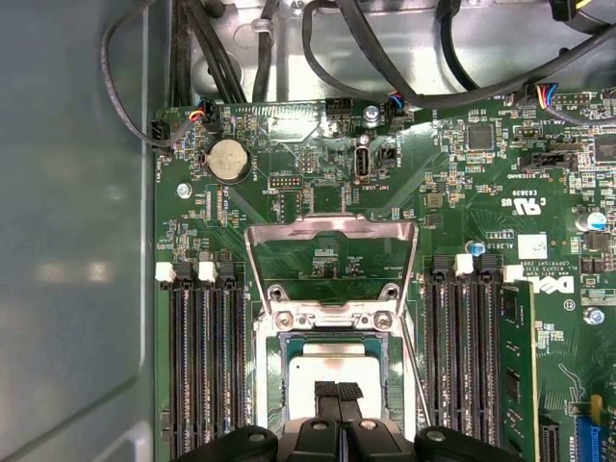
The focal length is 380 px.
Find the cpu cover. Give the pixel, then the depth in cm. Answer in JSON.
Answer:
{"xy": [333, 228], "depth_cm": 18.5}

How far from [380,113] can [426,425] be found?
0.498 feet

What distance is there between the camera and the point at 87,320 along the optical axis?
0.145m

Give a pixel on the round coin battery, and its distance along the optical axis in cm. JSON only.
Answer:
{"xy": [229, 159], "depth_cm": 18.6}

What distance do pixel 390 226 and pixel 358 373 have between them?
0.229ft

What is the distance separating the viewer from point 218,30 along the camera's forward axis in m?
0.214

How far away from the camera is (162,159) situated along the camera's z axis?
0.640 ft

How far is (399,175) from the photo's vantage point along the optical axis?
18.5 centimetres

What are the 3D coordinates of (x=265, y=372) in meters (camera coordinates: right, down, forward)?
(-0.021, 0.066, 0.185)

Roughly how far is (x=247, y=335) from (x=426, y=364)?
87 mm

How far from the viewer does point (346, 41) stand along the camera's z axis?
204 mm

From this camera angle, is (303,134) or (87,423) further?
(303,134)

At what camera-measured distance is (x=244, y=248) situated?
0.189 meters

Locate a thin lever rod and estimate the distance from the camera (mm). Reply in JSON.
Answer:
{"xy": [421, 394], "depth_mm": 178}

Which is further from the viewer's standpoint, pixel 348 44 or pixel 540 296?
pixel 348 44

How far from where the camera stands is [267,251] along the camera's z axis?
18.8 centimetres

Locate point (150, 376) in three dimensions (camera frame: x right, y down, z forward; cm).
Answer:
(-7.8, 7.0, 18.8)

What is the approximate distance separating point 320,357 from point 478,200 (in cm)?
10.5

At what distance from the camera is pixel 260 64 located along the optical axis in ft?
0.679

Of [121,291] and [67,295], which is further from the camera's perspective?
[121,291]
